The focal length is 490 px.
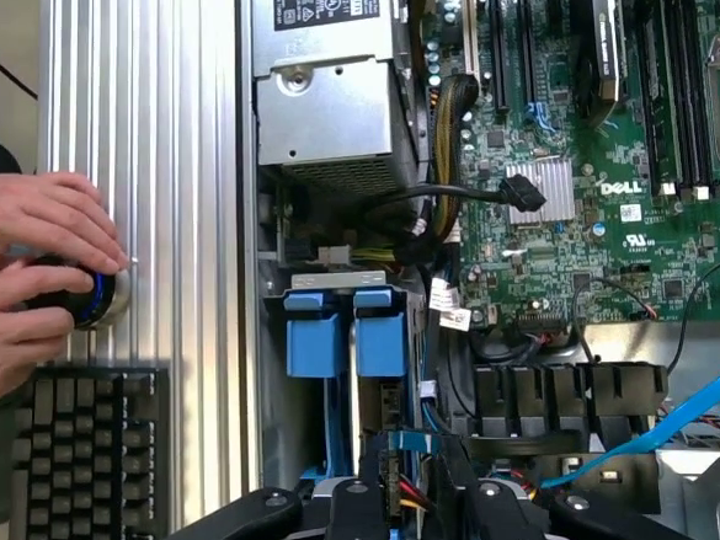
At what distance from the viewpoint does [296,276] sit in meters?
0.23

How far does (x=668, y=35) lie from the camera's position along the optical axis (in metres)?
0.32

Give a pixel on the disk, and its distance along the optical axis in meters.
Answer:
(390, 404), 0.220 meters

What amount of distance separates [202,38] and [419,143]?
0.22 metres

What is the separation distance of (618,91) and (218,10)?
34.0 cm

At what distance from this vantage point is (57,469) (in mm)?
384

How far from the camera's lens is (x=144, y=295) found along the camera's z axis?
420mm

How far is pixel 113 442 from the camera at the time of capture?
37.4cm

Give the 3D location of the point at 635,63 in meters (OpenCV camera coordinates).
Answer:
(0.194, -0.145, 0.331)

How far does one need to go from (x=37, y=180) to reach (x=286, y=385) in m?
0.28

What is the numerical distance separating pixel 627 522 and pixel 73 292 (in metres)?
0.40

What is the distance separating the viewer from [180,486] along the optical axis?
15.70 inches

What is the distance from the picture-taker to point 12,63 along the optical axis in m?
1.44

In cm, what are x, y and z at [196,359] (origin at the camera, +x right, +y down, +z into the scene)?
(-13.6, 7.5, 40.6)

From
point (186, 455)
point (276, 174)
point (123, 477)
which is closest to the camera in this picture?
point (276, 174)

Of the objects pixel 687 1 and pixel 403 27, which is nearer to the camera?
pixel 403 27

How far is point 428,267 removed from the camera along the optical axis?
1.160 feet

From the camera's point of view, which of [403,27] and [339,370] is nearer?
[339,370]
